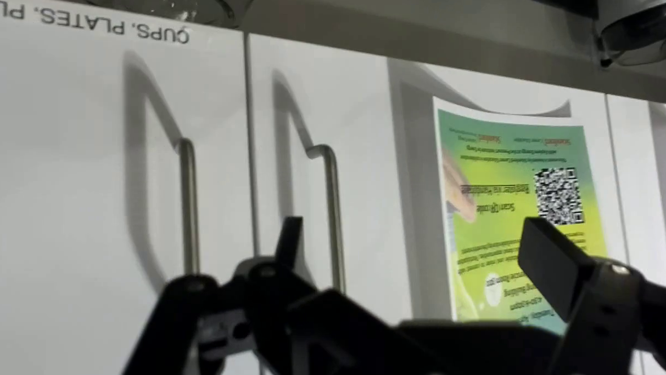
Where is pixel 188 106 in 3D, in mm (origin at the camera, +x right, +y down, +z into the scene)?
(-82, -46, 230)

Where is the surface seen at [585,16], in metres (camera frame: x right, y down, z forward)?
(0.662, -0.447, 1.054)

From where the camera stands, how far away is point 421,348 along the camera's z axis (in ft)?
0.253

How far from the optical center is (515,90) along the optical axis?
373mm

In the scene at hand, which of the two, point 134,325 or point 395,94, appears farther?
point 395,94

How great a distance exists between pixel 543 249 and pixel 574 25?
1126 millimetres

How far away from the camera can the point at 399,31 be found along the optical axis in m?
0.749

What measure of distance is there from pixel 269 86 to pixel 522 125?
0.799 ft

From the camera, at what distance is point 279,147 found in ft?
0.835

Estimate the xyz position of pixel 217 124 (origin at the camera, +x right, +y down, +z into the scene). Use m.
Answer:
(-0.068, -0.037, 0.237)

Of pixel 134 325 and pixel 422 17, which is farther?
pixel 422 17

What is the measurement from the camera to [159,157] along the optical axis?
0.219 m

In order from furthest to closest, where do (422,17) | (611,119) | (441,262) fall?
(422,17)
(611,119)
(441,262)

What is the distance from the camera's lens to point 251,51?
253 mm

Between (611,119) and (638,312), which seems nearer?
(638,312)

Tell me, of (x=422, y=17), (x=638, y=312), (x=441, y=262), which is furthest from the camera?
(x=422, y=17)

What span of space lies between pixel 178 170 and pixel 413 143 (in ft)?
0.560

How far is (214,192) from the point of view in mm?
232

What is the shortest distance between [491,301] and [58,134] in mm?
304

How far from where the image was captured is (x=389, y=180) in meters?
0.293

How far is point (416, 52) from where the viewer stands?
0.761 meters

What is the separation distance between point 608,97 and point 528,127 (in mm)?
146

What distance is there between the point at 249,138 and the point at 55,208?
10.7cm
